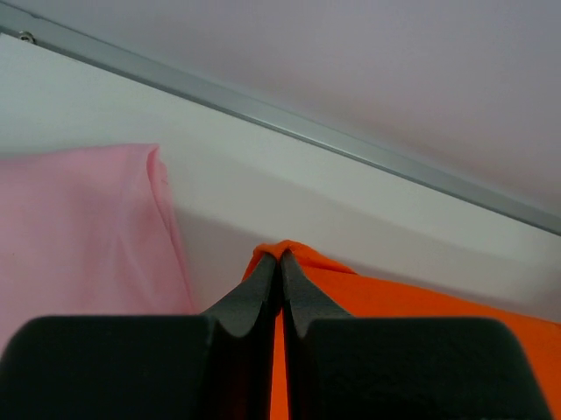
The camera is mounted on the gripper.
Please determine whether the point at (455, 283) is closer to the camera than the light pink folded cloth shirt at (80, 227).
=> nope
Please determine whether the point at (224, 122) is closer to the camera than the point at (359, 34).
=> nope
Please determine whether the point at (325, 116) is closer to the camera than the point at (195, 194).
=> nope
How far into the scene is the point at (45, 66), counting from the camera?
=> ~30.3 centimeters
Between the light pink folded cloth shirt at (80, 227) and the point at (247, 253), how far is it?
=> ~13.7 centimeters
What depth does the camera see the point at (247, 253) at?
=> ~32.0 centimeters
